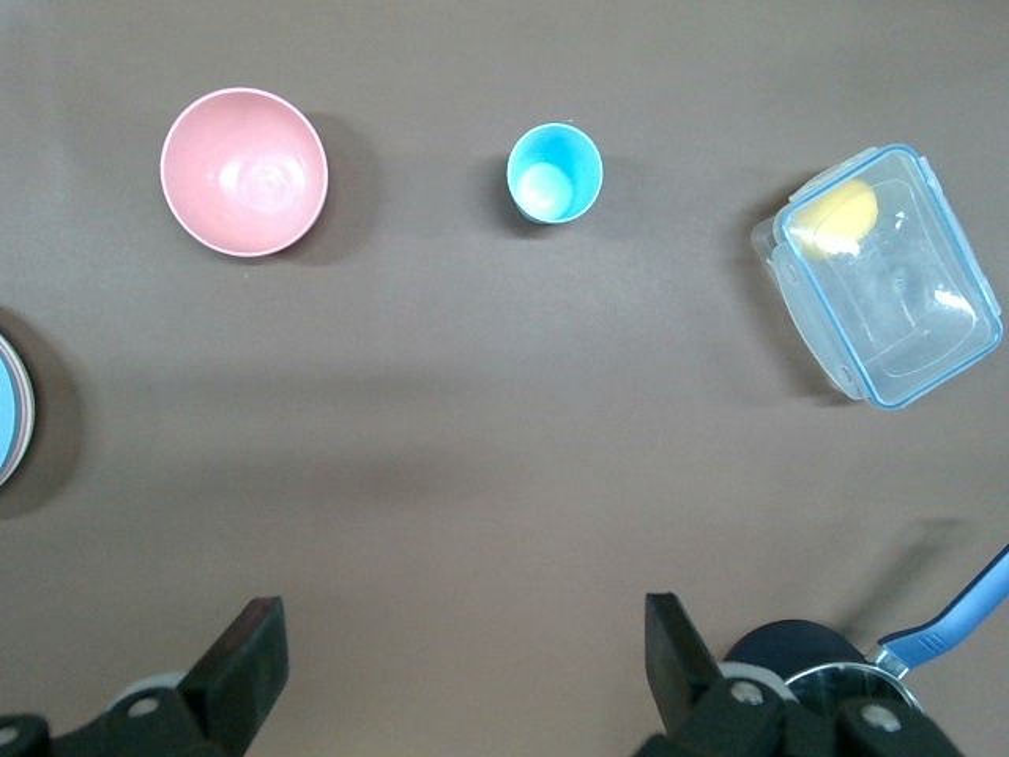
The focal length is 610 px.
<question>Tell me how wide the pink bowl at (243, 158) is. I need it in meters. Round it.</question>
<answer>0.13 m</answer>
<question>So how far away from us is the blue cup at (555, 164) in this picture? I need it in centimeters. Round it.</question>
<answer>55 cm</answer>
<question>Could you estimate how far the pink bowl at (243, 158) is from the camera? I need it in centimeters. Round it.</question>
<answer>53 cm</answer>
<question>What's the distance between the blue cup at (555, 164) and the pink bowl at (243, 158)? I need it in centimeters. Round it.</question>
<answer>28 cm</answer>
